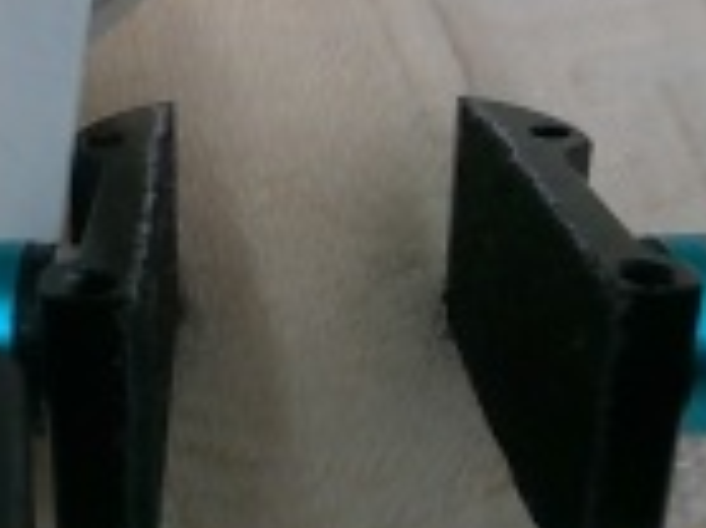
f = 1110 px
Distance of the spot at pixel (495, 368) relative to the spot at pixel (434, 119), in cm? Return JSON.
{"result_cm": 5.7}

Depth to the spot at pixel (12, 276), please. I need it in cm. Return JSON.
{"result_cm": 8.1}

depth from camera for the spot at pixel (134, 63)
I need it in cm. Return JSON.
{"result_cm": 14.5}

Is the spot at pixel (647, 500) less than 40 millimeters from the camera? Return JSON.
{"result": false}

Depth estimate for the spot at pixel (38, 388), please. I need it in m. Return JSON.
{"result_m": 0.080}

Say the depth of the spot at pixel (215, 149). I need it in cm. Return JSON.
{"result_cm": 14.3}

